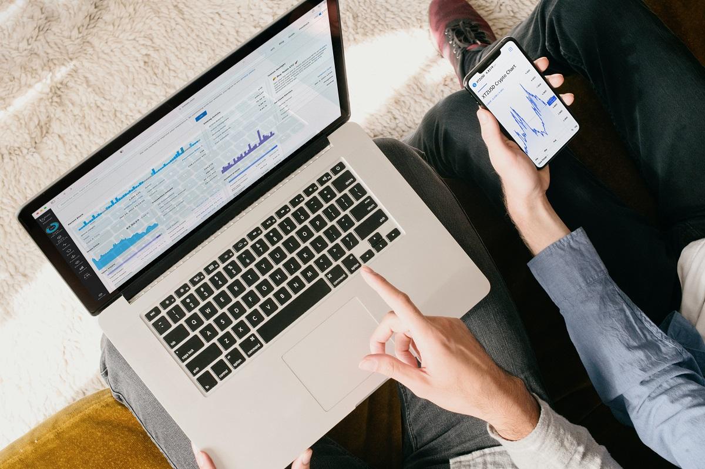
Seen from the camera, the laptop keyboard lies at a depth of 79.2 cm.
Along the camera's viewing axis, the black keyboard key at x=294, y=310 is 78.9 cm out.
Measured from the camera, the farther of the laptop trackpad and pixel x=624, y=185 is pixel x=624, y=185.
